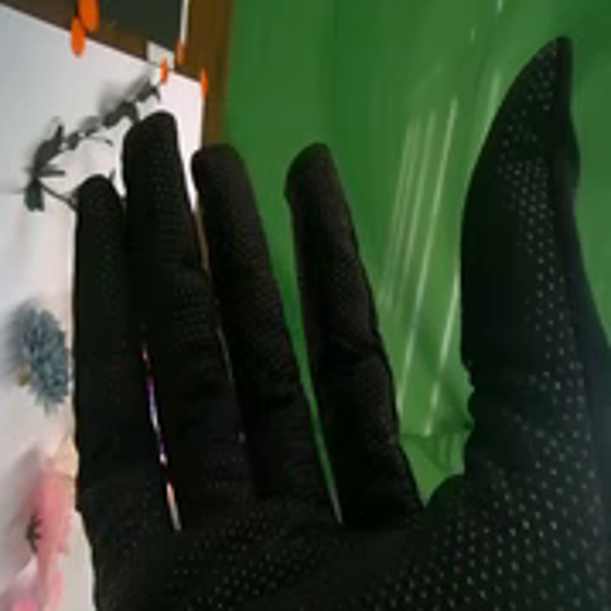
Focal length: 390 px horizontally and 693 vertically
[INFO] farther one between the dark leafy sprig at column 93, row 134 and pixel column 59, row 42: The dark leafy sprig at column 93, row 134
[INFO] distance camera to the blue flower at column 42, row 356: 221 mm
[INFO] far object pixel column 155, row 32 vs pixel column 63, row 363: Pixel column 155, row 32
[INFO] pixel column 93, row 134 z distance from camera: 262 mm
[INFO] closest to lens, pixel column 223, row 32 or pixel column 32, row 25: Pixel column 32, row 25
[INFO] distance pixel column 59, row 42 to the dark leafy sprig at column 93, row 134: 44 mm
